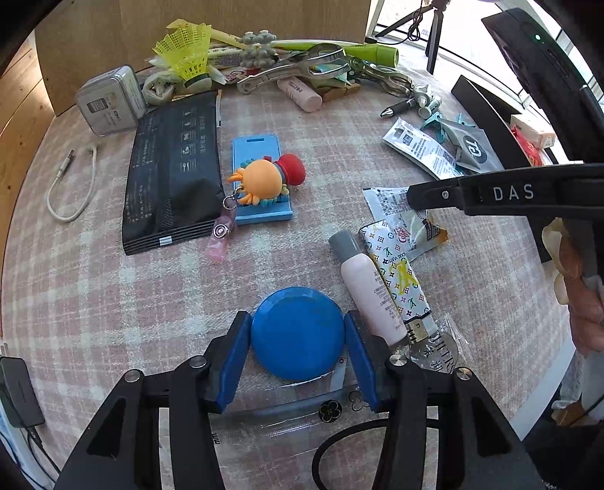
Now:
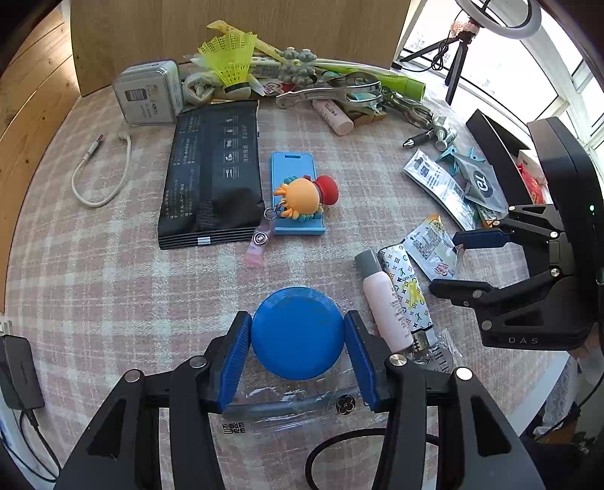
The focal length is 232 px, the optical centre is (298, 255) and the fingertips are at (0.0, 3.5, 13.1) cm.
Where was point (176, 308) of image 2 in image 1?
[143, 314]
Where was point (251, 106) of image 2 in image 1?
[210, 96]
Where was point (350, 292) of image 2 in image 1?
[328, 280]
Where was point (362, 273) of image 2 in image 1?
[339, 258]
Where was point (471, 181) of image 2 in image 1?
[461, 146]
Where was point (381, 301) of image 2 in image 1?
[362, 288]
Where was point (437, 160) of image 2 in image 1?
[421, 128]
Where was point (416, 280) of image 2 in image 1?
[406, 261]
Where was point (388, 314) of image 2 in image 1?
[372, 303]
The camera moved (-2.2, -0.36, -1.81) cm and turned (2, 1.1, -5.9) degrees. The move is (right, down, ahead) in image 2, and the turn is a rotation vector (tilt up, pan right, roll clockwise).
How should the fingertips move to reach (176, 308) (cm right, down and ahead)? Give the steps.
In image 1: (143, 314)
Lens distortion: too large to triangulate
Estimated depth ≈ 13.1 cm
Right of the camera ≈ -7.8 cm
Down from the camera ≈ 3.3 cm
From the fingertips = (right, down, depth) − fingertips = (-7.8, 3.3, 13.1) − (0.0, 3.5, 13.1) = (-7.8, -0.2, 0.0) cm
If I closed now, would that point be between the fingertips? no
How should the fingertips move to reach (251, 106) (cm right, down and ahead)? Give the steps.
In image 1: (210, 96)
Lens distortion: too large to triangulate
Estimated depth ≈ 18.2 cm
Right of the camera ≈ -4.4 cm
Down from the camera ≈ -14.0 cm
From the fingertips = (right, down, depth) − fingertips = (-4.4, -14.0, 18.2) − (0.0, 3.5, 13.1) = (-4.4, -17.5, 5.1) cm
If I closed now, would that point be between the fingertips? no
